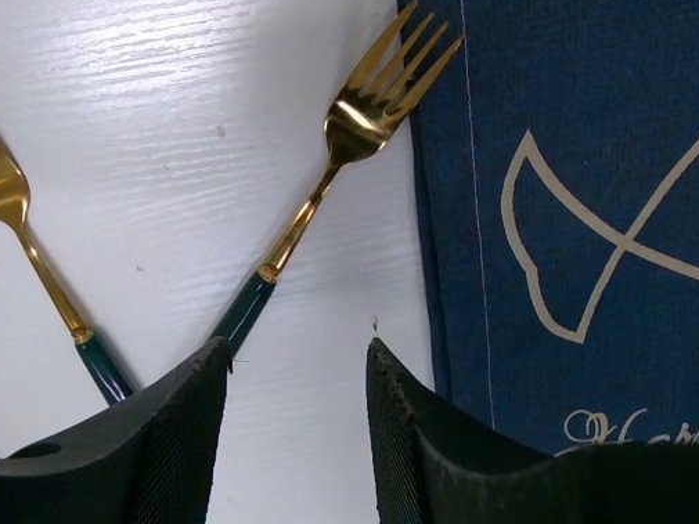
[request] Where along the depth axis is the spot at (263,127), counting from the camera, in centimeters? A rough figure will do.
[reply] 19 cm.
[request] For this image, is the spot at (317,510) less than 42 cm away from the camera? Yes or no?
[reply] Yes.
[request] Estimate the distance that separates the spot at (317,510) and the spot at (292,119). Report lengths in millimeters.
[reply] 203 mm.
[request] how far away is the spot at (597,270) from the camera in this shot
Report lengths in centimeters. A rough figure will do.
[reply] 22 cm.
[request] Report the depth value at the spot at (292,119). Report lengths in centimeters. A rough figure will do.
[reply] 19 cm.
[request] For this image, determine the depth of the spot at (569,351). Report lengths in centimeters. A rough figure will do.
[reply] 24 cm.
